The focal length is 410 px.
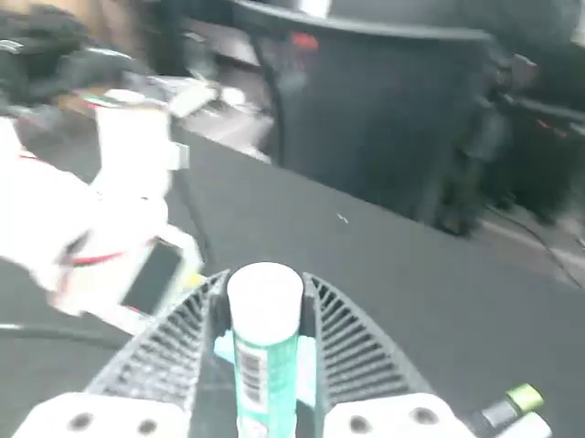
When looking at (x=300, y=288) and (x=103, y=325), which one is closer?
(x=300, y=288)

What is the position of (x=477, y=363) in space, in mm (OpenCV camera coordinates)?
(171, 139, 398)

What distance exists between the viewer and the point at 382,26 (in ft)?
2.047

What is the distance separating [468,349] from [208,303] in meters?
0.372

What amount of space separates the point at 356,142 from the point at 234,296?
2.119 feet

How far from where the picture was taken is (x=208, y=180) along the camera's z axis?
62.0 centimetres

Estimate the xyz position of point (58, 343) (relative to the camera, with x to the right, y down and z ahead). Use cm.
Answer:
(-24.2, 12.5, 41.6)

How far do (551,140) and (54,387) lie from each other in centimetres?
151.2

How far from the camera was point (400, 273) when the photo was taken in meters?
0.481

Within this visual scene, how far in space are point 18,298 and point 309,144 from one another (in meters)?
0.510

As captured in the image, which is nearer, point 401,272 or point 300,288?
point 300,288

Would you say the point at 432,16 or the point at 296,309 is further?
the point at 432,16

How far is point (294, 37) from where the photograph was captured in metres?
0.663

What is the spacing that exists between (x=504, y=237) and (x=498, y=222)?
0.081m

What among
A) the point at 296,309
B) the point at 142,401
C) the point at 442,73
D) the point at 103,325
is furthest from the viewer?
the point at 442,73

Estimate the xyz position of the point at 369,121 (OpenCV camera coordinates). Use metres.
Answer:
(0.119, -0.165, 0.696)

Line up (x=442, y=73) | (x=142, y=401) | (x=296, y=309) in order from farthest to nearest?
(x=442, y=73) > (x=296, y=309) > (x=142, y=401)

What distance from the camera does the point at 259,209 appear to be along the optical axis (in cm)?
56.9

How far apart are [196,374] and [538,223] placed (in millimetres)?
1669

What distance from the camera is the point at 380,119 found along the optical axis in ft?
2.242

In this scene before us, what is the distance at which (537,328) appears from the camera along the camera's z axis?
1.396 feet

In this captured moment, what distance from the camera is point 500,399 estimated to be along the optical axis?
14.65 inches

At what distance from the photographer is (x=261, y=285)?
0.118 metres
